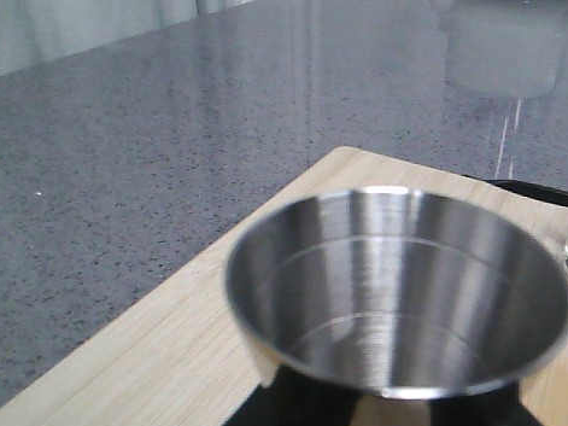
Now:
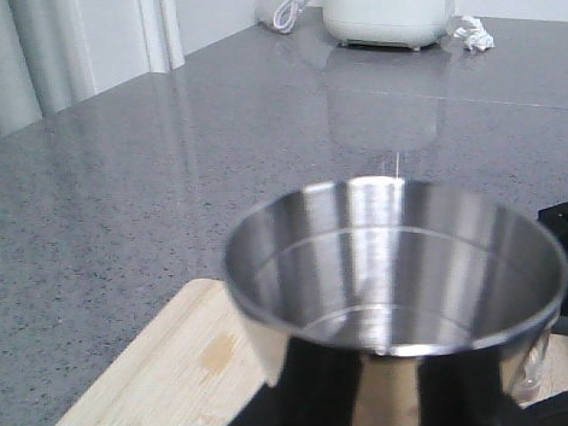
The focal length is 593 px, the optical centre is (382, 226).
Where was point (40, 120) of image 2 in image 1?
[195, 18]
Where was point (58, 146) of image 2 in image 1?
[213, 40]
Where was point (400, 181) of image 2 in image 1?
moved
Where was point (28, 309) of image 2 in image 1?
[197, 155]
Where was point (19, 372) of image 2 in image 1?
[194, 196]
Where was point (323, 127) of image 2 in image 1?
[452, 51]
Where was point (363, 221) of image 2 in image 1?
moved
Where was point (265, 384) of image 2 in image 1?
on the gripper
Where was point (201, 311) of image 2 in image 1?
[347, 171]
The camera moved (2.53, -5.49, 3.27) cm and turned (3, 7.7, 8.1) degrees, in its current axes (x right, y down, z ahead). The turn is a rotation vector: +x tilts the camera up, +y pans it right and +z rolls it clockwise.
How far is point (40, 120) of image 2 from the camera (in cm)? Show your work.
Match in image 1: (195, 18)
Lens distortion: small
Without the rotation = (195, 18) rotated by (-3, -7.7, -8.1) degrees = (80, 77)
Disparity in y = 77 - 120 = -43 px
Pixels from centre = 77 - 226 = -149 px
Depth = (focal length * move down - pixels from centre * move ahead) / disparity = (593 * (-5.49) - (-149) * 3.27) / (-43) = (-3255.57 - (-487.23)) / (-43) = -2768.34 / (-43) = 64.4 cm
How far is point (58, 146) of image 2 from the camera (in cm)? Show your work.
Match in image 1: (213, 40)
Lens distortion: small
Without the rotation = (213, 40) rotated by (-3, -7.7, -8.1) degrees = (102, 97)
Disparity in y = 97 - 146 = -49 px
Pixels from centre = 97 - 226 = -129 px
Depth = (focal length * move down - pixels from centre * move ahead) / disparity = (593 * (-5.49) - (-129) * 3.27) / (-49) = (-3255.57 - (-421.83)) / (-49) = -2833.74 / (-49) = 57.8 cm
